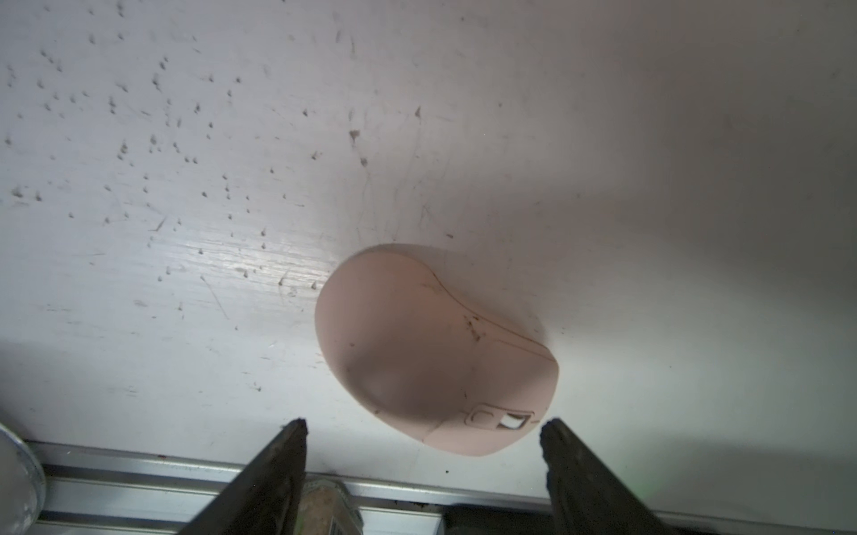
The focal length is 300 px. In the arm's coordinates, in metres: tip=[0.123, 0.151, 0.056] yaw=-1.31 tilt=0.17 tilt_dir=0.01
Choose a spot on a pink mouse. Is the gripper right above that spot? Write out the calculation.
Pink mouse: pixel (480, 404)
Spot straight below the gripper: (423, 345)
Gap right in the image ~ 0.021 m
Gap up in the image ~ -0.007 m
Image right, in the arm's axes = (cos(yaw), sin(yaw)) = (cos(-1.31), sin(-1.31)) = (0.258, -0.966)
Image up, in the arm's axes = (-sin(yaw), cos(yaw)) = (0.966, 0.258)
Move = gap right * image right + gap up * image up = 0.021 * (0.258, -0.966) + (-0.007) * (0.966, 0.258) = (-0.001, -0.022) m
Goal = tip + move = (0.123, 0.151) + (-0.001, -0.022) = (0.122, 0.129) m
Distance to move = sqrt((-0.001)**2 + (-0.022)**2) = 0.022 m
Lined up (within 0.02 m)? 0.022 >= 0.02, so no
